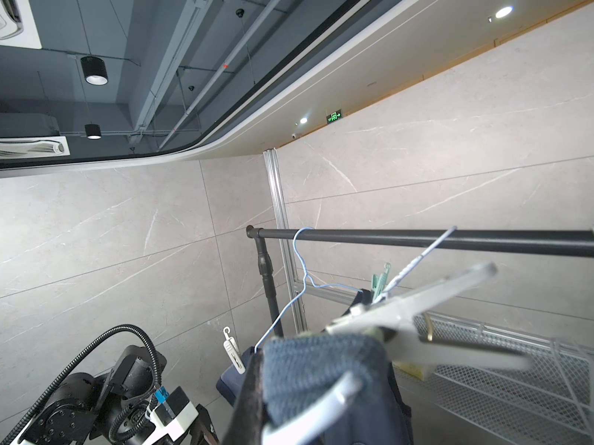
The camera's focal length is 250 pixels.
Tell me the distance from the viewpoint to the spot at <441, 140>.
a) 846 millimetres
b) 563 millimetres
c) 249 millimetres
d) 374 millimetres
Answer:
b
Need depth of the spot at <382, 94> from the camera.
a) 593 millimetres
b) 938 millimetres
Answer:
a
Is the spot at <75, 196> more remote from the camera than the spot at <63, 422>?
a) Yes
b) No
Answer:
a
Tell me: the spot at <290, 281> or the spot at <542, 25>, which is nearer the camera?
a) the spot at <542, 25>
b) the spot at <290, 281>
Answer:
a
What depth would a depth sensor at the camera report for the spot at <92, 191>?
a) 412 millimetres
b) 605 millimetres
Answer:
b
Estimate the real-world distance between the spot at <542, 25> and the spot at <63, 422>.
a) 572 millimetres
b) 2017 millimetres
c) 1325 millimetres
d) 870 millimetres
Answer:
d
